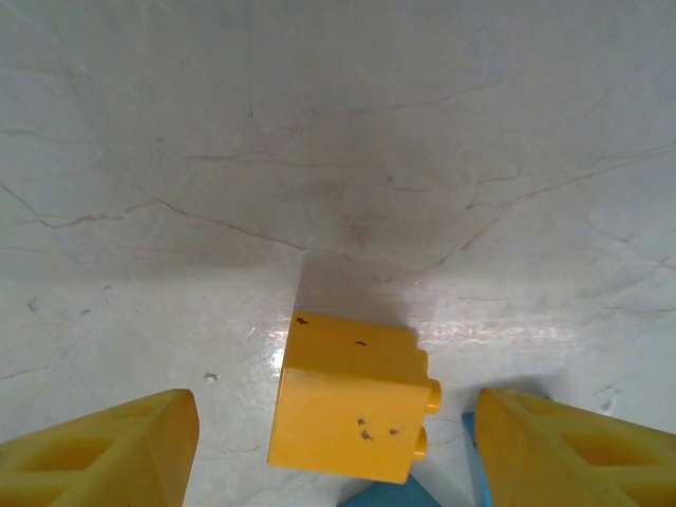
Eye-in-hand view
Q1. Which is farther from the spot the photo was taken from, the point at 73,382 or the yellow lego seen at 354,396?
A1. the point at 73,382

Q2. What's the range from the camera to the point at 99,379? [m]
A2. approximately 0.139 metres

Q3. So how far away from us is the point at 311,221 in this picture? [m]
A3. approximately 0.123 metres

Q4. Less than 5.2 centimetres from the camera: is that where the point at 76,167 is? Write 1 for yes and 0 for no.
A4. 0

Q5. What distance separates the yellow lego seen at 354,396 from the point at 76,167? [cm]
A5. approximately 10.1 centimetres

